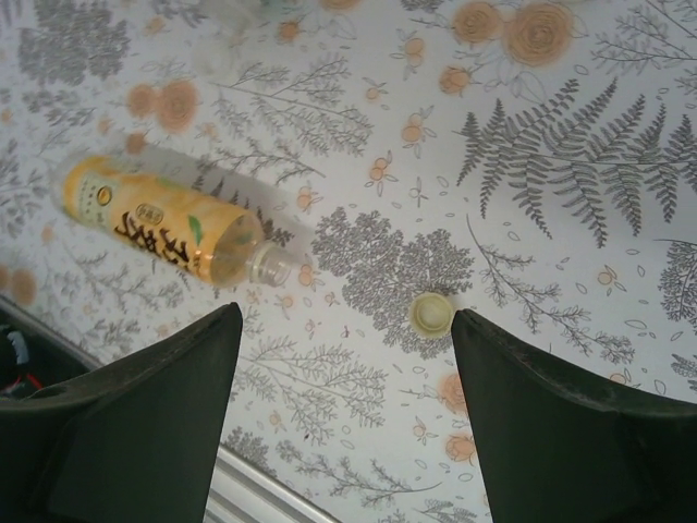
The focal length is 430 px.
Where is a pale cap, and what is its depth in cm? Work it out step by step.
Location: (432, 313)
Endpoints: (432, 292), (432, 338)
Size in pixels = 338 - 292 = 46 px
Real size ≈ 3.2 cm
Depth = focal length × real size / size in pixels = 430 × 3.2 / 46 = 29.9 cm
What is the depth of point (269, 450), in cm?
34.8
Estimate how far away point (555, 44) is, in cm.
26.8
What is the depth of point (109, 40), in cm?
40.2
